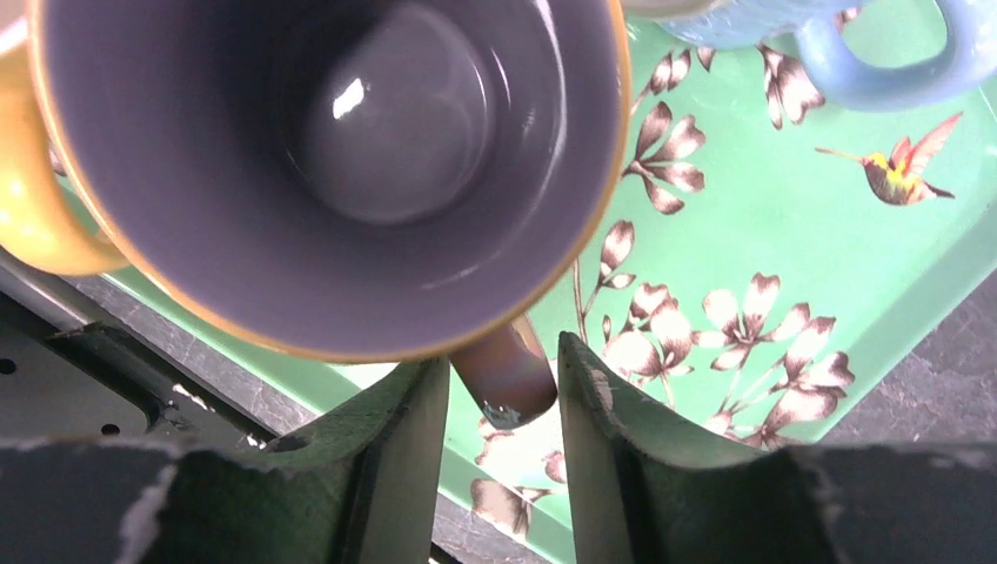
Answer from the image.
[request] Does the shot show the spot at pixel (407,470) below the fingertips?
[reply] yes
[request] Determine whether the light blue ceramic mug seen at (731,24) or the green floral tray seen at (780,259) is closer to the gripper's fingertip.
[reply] the light blue ceramic mug
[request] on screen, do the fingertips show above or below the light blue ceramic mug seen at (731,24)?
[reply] below
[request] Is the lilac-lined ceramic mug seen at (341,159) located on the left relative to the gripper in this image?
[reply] yes
